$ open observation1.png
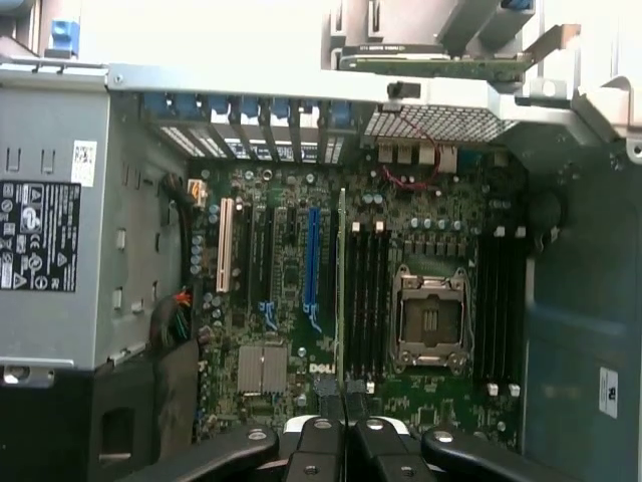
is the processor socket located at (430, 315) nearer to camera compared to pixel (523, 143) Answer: No
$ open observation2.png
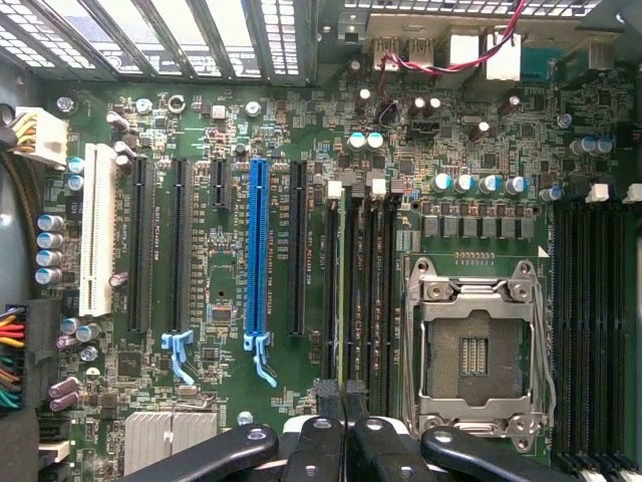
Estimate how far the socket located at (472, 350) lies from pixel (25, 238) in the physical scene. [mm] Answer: Around 245 millimetres
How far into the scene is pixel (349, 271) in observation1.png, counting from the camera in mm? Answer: Around 375 millimetres
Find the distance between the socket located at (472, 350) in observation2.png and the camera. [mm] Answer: Around 212 millimetres
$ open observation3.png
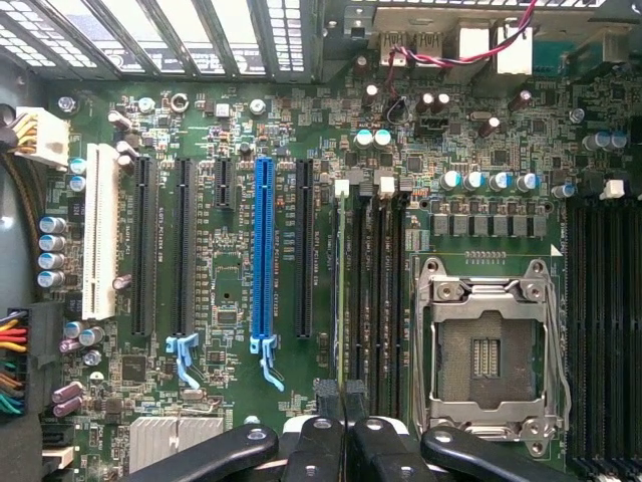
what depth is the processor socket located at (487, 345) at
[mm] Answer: Around 206 millimetres
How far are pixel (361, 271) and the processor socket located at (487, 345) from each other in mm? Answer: Around 77 millimetres
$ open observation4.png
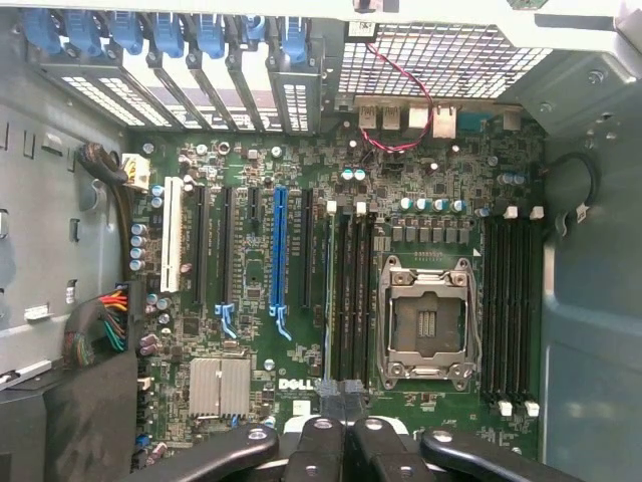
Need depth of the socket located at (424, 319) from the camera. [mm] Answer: Around 310 millimetres
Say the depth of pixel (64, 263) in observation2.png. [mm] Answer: Around 209 millimetres
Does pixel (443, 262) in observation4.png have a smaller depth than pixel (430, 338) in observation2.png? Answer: No
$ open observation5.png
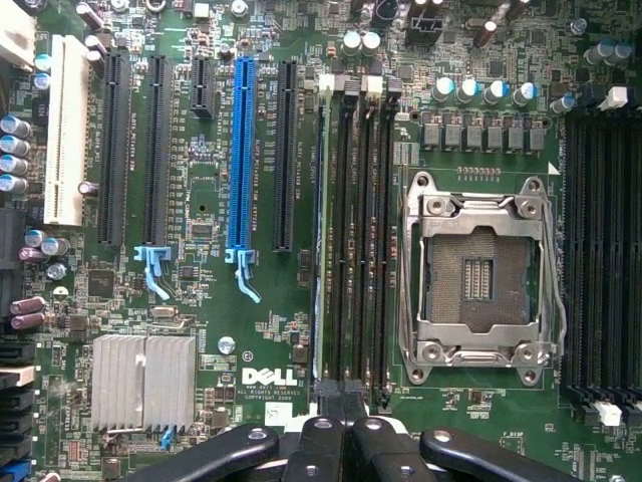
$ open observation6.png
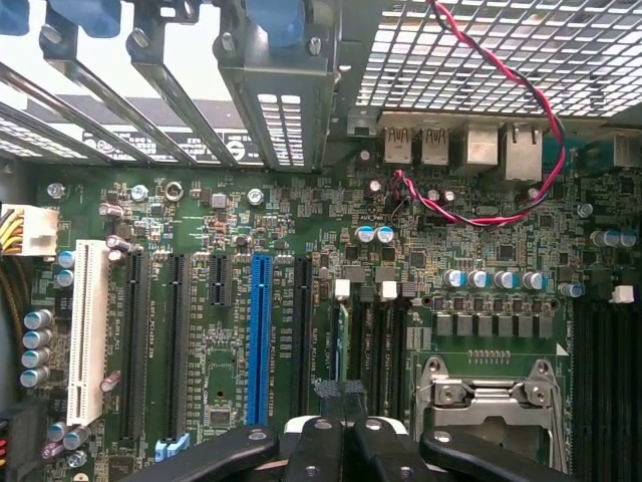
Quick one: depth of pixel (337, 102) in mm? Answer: Around 163 millimetres
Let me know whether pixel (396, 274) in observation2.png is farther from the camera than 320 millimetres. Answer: No
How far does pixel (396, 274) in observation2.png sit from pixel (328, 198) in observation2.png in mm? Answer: Around 56 millimetres
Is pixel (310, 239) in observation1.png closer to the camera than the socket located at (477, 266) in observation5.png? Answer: No
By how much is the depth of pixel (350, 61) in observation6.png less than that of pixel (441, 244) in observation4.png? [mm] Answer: 184 millimetres
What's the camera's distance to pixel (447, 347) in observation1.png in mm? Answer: Around 374 millimetres
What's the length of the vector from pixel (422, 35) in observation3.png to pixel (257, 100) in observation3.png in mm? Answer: Around 90 millimetres
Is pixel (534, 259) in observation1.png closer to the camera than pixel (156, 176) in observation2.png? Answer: No
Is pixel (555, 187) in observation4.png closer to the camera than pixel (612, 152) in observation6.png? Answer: No
